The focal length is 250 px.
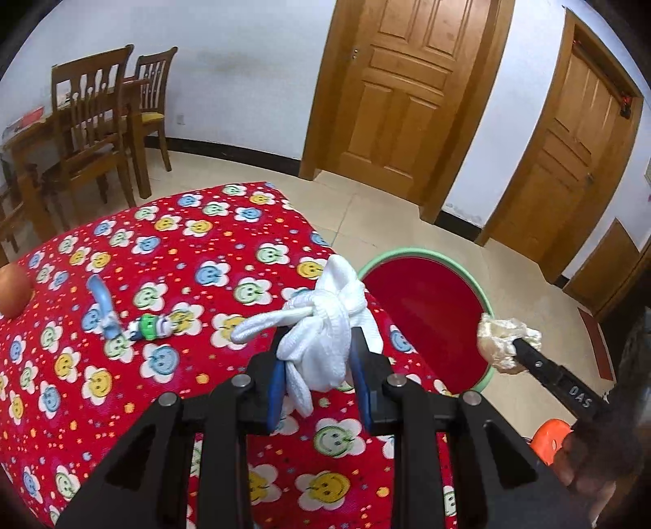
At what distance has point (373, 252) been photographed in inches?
48.79

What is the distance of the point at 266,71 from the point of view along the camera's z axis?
1193mm

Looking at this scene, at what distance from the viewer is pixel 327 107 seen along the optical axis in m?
1.331

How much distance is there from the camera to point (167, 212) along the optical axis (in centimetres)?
30.4

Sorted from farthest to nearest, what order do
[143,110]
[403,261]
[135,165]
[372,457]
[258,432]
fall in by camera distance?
[143,110] > [135,165] > [403,261] > [372,457] > [258,432]

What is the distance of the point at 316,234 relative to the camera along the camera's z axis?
0.324m

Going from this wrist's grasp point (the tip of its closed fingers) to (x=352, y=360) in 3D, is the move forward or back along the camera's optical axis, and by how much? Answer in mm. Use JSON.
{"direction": "back", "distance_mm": 34}

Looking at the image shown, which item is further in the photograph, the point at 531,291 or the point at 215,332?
the point at 531,291

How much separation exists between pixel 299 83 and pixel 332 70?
0.225 meters

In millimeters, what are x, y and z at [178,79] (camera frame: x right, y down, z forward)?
(-1120, -1476, 1281)

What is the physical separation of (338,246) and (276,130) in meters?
0.941

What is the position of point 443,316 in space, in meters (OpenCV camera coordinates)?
(0.223, 0.087, 0.419)

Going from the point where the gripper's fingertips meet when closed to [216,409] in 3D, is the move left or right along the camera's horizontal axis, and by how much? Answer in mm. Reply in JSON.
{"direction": "left", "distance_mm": 30}

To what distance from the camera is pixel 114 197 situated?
45.98 inches

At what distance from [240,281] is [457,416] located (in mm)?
227

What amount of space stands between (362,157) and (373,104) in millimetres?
403

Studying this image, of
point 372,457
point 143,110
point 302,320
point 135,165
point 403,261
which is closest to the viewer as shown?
point 302,320

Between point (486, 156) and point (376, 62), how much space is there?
907 mm

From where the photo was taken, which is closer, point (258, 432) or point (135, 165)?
point (258, 432)

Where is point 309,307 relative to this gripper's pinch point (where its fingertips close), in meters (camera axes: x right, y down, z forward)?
(-0.005, -0.019, -0.026)

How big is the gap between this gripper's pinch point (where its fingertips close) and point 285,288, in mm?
127

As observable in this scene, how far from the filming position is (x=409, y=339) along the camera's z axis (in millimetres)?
512

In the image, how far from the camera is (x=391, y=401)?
0.071m

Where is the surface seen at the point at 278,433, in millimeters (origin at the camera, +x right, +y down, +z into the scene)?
(-33, 121, 154)

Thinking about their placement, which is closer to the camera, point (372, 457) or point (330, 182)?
point (372, 457)

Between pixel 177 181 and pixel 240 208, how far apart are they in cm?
145.7

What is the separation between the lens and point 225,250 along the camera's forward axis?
27.5 centimetres
